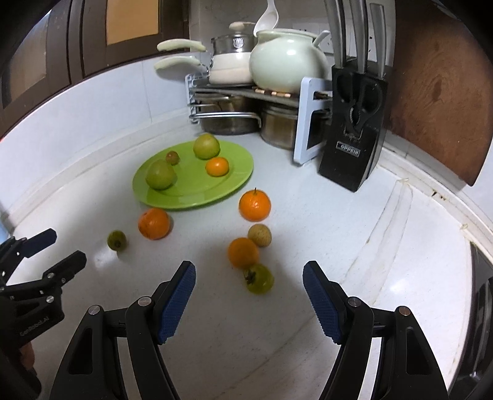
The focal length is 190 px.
(1) How far do you reckon the pale small fruit at (259, 234) is from the green tomato-like fruit at (259, 278)? Measure in centimetres. Roughly is fine. Number only.
Solution: 5
(2) Depth of the small green fruit at (116, 240) from the viewer? Measure in centimetres. Roughly is fine. Number only.
Solution: 19
(3) How far does the green plate at (234, 182) lie from the point of view of this shot? Measure in centimetres. Roughly is fine. Number only.
Solution: 28
(4) Which is closer: the green tomato-like fruit at (259, 278), the black knife block at (354, 135)?
Solution: green tomato-like fruit
(5) For my lab report, what is the width of the green tomato-like fruit at (259, 278)? Measure in centimetres. Roughly is fine. Number only.
Solution: 3
